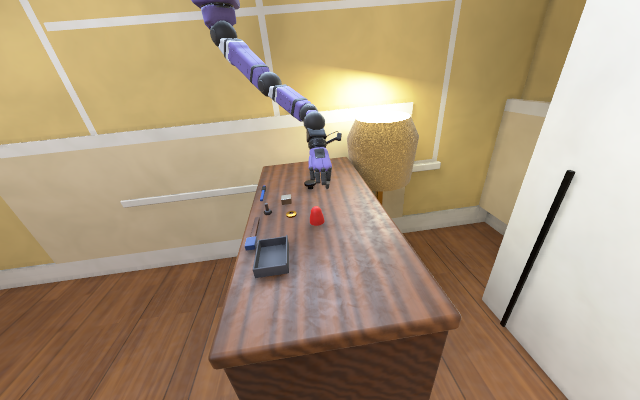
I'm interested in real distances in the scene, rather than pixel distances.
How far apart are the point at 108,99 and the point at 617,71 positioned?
7.751ft

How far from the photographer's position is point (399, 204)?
79.98 inches

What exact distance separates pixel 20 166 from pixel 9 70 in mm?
594

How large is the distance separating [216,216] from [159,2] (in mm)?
1344

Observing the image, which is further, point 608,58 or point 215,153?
point 215,153

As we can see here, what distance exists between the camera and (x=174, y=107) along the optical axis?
151.2cm

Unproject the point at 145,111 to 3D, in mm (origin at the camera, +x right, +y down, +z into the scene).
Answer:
(-1112, -564, 1503)

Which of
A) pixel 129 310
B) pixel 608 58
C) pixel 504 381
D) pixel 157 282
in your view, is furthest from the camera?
pixel 157 282

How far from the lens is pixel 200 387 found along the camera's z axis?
120.6 cm

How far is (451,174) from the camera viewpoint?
6.486 feet

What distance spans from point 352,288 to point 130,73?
1746 millimetres

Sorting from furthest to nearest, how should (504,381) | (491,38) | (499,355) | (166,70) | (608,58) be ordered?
(491,38) → (166,70) → (499,355) → (504,381) → (608,58)

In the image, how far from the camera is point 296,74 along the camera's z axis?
1.51 m

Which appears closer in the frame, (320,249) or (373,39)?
(320,249)

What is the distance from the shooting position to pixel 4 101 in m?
1.40

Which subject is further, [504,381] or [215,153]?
[215,153]

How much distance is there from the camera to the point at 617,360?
0.85 m

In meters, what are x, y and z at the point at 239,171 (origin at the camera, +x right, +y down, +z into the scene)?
(-0.592, -0.209, 1.734)

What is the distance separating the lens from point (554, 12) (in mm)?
1461

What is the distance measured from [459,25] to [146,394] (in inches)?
108.00

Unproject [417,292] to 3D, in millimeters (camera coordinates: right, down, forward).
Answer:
(248, 235, 599)

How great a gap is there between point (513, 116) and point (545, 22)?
1.878 feet

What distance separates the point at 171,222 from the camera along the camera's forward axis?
1.86 m
